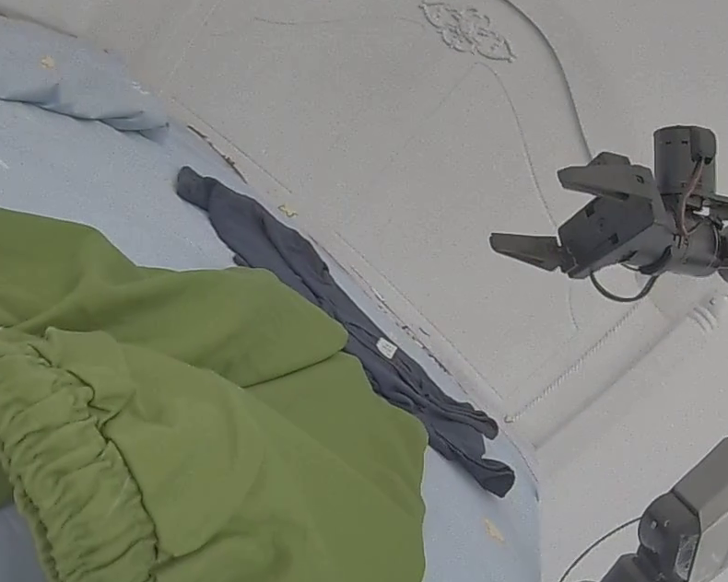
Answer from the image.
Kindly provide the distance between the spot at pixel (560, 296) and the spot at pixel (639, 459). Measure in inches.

approximately 13.3 inches

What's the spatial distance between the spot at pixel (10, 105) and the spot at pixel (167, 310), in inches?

approximately 21.7 inches

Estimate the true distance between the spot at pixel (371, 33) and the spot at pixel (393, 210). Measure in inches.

approximately 15.9 inches

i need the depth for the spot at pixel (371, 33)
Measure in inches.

approximately 41.6 inches

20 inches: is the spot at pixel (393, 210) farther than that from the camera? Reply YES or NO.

YES

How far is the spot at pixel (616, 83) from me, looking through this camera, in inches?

approximately 35.5 inches

